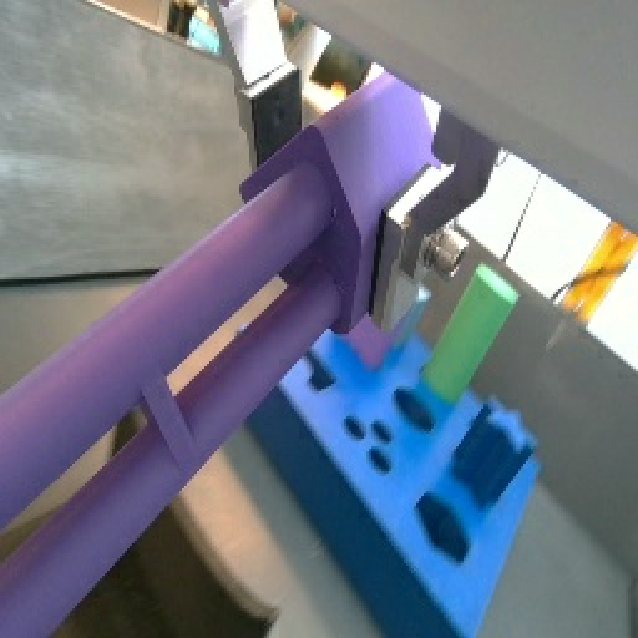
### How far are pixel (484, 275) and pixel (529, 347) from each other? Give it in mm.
162

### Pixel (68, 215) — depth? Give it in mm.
343

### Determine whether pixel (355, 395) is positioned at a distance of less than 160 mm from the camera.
no

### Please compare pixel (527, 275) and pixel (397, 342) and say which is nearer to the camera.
pixel (397, 342)

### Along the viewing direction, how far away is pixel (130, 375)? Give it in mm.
85

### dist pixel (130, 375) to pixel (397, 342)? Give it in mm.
366

